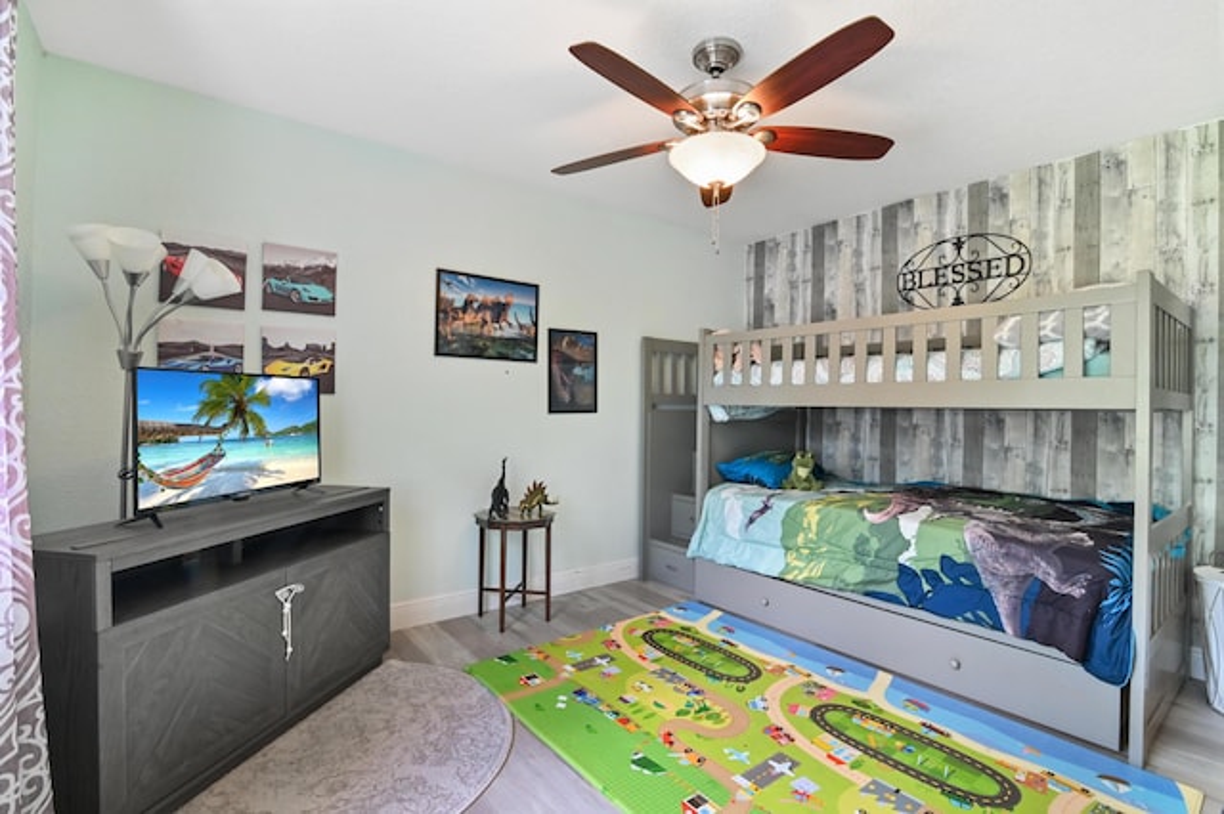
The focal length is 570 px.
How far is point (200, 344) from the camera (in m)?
2.438
